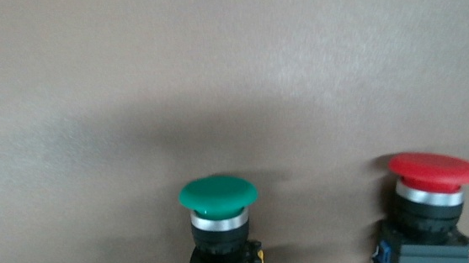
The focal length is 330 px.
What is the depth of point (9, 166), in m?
0.178
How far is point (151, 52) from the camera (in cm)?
16.3
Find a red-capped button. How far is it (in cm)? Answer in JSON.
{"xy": [429, 172], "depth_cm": 14.5}
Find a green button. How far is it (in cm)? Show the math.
Pixel: (219, 197)
Edges: (179, 197), (257, 197)
Span in the image = 257 - 179 = 78 px
Physical span ≈ 3.8 cm
Depth = focal length * physical span / span in the image = 330 * 3.8 / 78 = 16.1 cm
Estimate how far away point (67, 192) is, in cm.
17.9
